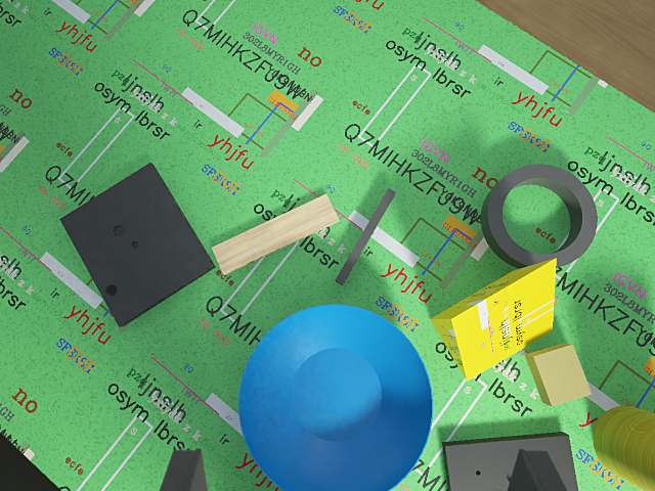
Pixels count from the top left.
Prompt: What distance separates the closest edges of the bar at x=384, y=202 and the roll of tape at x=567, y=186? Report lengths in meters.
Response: 0.090

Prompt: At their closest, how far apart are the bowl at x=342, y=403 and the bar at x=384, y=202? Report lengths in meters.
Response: 0.036

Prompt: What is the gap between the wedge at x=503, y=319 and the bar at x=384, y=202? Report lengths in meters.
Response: 0.092

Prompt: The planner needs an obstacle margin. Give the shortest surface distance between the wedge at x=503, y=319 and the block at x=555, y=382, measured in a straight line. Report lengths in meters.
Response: 0.006

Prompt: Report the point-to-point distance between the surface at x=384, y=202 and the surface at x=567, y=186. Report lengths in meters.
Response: 0.178

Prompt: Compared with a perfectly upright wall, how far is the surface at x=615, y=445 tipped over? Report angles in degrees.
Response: 0

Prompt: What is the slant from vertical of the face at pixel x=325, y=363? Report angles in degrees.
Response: 90

